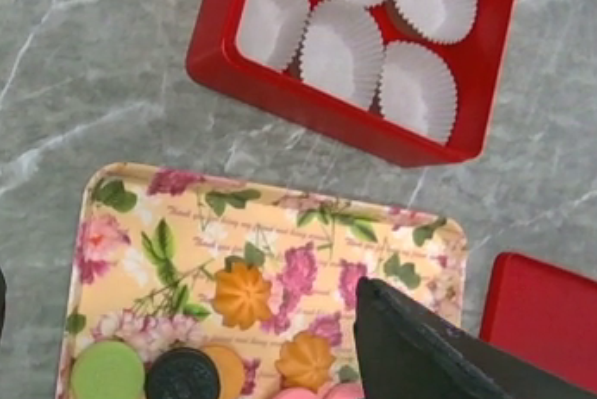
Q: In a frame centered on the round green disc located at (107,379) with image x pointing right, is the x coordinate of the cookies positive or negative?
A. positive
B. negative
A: A.
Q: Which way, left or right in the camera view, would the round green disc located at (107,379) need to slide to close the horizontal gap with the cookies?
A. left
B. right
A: B.
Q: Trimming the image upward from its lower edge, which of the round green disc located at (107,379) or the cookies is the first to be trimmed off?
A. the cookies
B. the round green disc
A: B.
